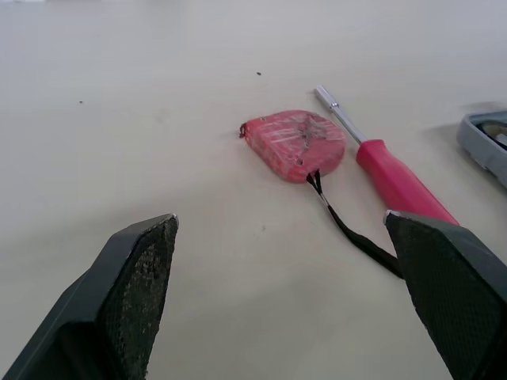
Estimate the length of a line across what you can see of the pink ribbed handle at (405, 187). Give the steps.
Actual size ≈ 2.2 cm
Endpoints: (387, 204), (417, 177)
Size in pixels = sqrt((417 - 387)^2 + (204 - 177)^2) = 40 px
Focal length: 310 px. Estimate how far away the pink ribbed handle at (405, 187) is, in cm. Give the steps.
Distance = focal length * actual size / size in pixels = 310 * 2.2 / 40 = 17.1 cm
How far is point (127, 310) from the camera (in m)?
0.065
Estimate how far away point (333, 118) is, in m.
0.227
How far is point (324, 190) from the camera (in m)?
0.182
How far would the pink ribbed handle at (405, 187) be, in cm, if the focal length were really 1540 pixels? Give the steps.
Distance = focal length * actual size / size in pixels = 1540 * 2.2 / 40 = 84.7 cm
